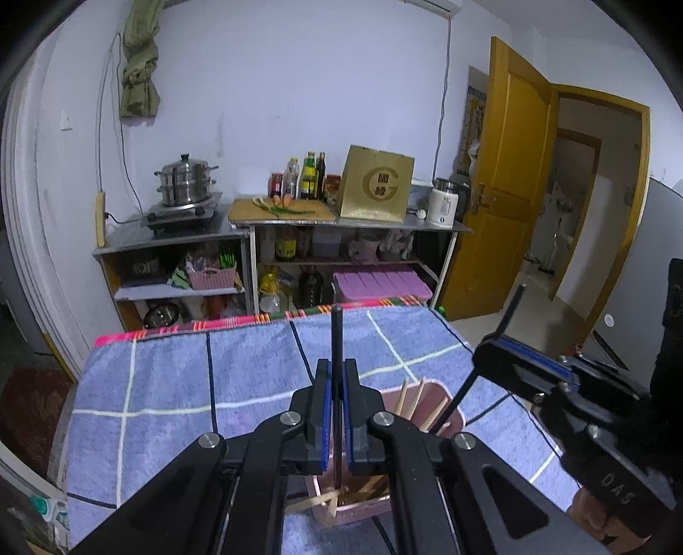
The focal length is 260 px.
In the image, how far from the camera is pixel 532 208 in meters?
1.44

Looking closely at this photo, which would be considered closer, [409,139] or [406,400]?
[406,400]

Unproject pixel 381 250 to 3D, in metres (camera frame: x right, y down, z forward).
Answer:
(0.260, -0.291, 1.561)

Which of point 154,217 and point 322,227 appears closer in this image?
point 154,217

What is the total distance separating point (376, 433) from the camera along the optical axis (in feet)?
0.24

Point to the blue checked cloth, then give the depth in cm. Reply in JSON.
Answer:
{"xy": [170, 384], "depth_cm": 34.4}

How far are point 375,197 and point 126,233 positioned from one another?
3.761 feet

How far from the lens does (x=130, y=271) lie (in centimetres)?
97.7

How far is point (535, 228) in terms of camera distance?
9.010 ft

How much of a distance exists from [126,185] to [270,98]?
0.89 metres

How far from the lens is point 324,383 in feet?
0.33

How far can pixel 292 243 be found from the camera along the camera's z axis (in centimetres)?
139.5

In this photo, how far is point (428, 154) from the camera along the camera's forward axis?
1.42 meters

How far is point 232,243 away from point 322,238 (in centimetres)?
53.5

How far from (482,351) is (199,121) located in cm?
153.3

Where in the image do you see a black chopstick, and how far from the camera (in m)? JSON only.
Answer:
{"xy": [337, 337], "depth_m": 0.110}

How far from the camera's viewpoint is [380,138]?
1.31 metres

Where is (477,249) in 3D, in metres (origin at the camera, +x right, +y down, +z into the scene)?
(0.864, -0.304, 1.451)

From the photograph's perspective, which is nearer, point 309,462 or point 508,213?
point 309,462
